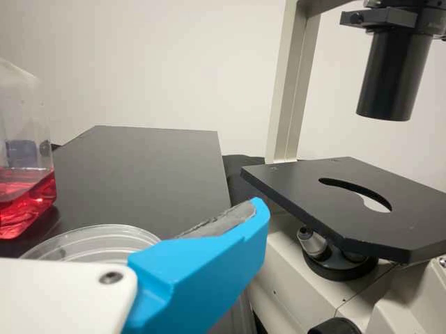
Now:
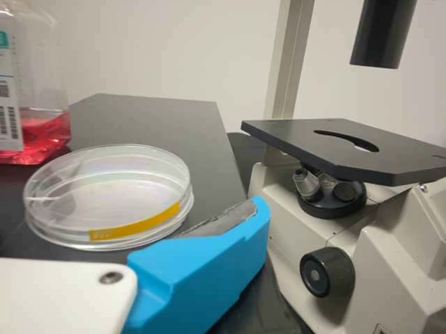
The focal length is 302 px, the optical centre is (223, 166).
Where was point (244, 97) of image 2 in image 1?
[247, 119]
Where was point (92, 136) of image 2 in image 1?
[80, 190]
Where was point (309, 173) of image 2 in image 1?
[314, 233]
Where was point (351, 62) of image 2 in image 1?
[358, 112]
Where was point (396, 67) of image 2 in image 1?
[408, 118]
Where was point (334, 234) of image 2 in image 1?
[343, 301]
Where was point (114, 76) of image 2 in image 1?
[115, 100]
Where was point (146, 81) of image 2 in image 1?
[147, 105]
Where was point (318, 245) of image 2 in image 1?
[327, 316]
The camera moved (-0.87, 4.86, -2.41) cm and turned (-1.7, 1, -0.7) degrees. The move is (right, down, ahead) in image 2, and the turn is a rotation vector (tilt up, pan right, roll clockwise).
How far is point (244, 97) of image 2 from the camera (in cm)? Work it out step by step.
In image 1: (247, 119)
Lens distortion: small
Corrected for the turn = (247, 119) rotated by (1.7, -1, 0.7) degrees = (242, 110)
Parallax in y = 110 - 97 = 13 px
Pixels from centre = 110 - 166 = -56 px
Depth = (focal length × move down - pixels from centre × move ahead) / parallax = (302 × 4.86 - (-56) × (-2.41)) / 13 = (1467.72 - 134.96) / 13 = 1332.76 / 13 = 102.5 cm
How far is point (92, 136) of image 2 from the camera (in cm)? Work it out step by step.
In image 1: (80, 190)
Lens distortion: small
Corrected for the turn = (80, 190) rotated by (1.7, -1, 0.7) degrees = (74, 179)
Parallax in y = 179 - 136 = 43 px
Pixels from centre = 179 - 166 = 13 px
Depth = (focal length × move down - pixels from centre × move ahead) / parallax = (302 × 4.86 - 13 × (-2.41)) / 43 = (1467.72 - (-31.33)) / 43 = 1499.05 / 43 = 34.9 cm
